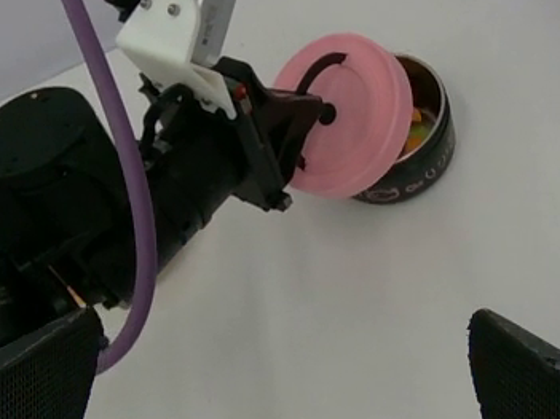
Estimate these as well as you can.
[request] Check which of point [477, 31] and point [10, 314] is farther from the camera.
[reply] Point [477, 31]
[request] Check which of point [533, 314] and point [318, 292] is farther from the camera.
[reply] Point [318, 292]
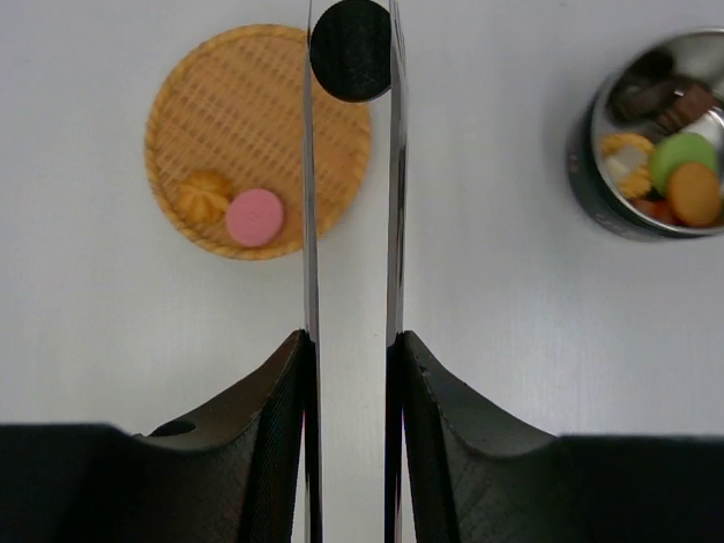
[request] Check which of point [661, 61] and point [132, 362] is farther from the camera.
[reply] Point [132, 362]
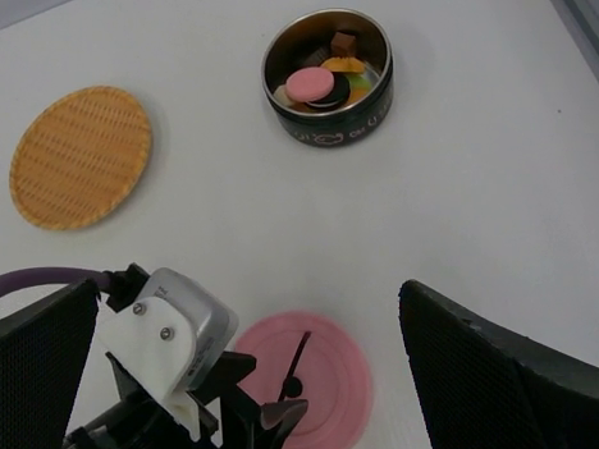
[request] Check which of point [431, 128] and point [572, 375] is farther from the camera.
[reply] Point [431, 128]
